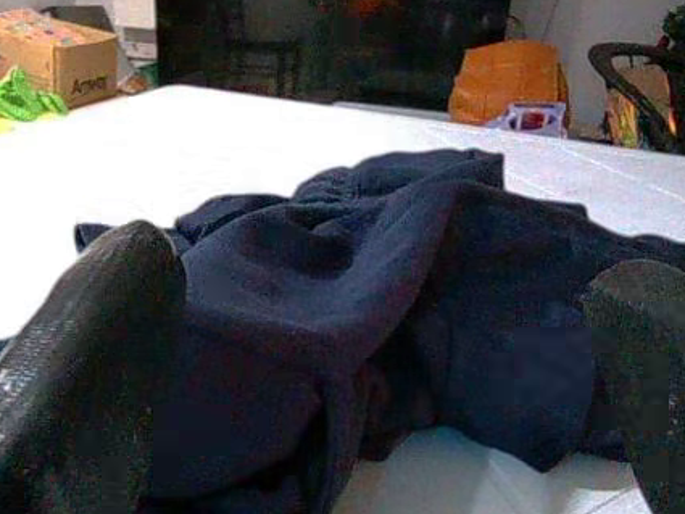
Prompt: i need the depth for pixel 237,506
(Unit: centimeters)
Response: 14.2 cm

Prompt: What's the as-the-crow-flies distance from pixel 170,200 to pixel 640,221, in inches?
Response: 12.8 in

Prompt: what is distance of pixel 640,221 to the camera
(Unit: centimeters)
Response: 46.9 cm

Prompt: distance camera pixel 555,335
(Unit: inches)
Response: 9.1 in

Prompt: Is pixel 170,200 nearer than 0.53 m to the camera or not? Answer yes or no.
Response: yes

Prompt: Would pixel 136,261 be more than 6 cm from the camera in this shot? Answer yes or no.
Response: yes

